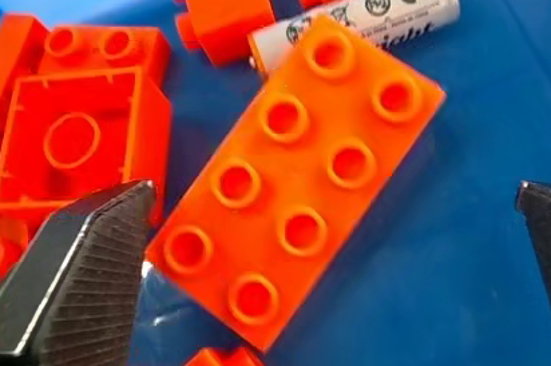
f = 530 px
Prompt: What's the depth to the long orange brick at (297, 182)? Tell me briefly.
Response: Along the camera's viewing axis, the long orange brick at (297, 182) is 10.5 cm out.

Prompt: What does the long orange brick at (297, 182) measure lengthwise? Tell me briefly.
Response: A ruler laid along the long orange brick at (297, 182) would read about 6.1 cm.

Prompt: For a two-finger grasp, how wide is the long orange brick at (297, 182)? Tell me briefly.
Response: Measured across, the long orange brick at (297, 182) comes to 3.1 cm.

